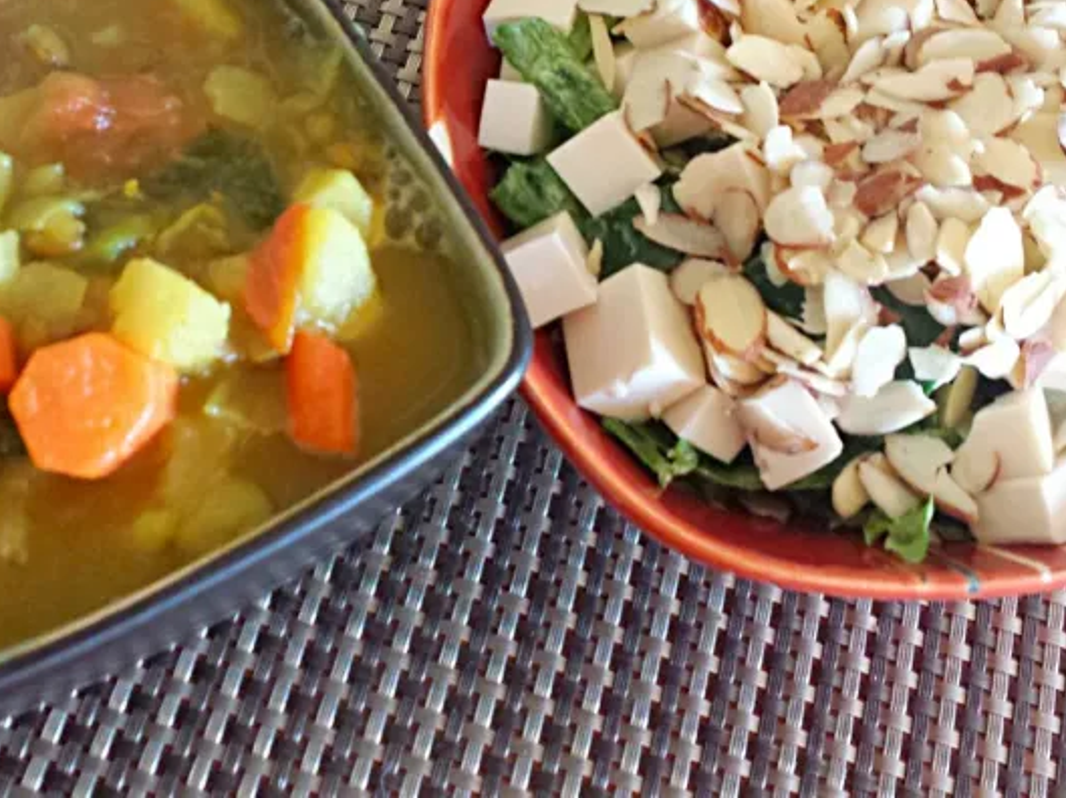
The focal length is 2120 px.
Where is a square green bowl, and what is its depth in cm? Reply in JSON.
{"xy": [85, 631], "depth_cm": 32.3}
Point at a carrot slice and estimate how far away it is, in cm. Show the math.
Pixel: (91, 404)
Opposite edges: (19, 424), (178, 381)
Size in the image = sqrt((178 - 19)^2 + (424 - 381)^2) = 165 px
True size: about 2.7 cm
Depth = focal length * true size / size in the image = 2120 * 2.7 / 165 = 34.7 cm
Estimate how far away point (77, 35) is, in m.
0.40
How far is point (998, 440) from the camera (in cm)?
39.0
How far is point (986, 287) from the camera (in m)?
0.39
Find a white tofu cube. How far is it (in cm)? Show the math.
Pixel: (631, 347)
Opposite edges: (625, 418), (639, 267)
Size in the image = sqrt((639 - 625)^2 + (418 - 267)^2) = 152 px
True size: about 2.8 cm
Depth = focal length * true size / size in the image = 2120 * 2.8 / 152 = 39.1 cm
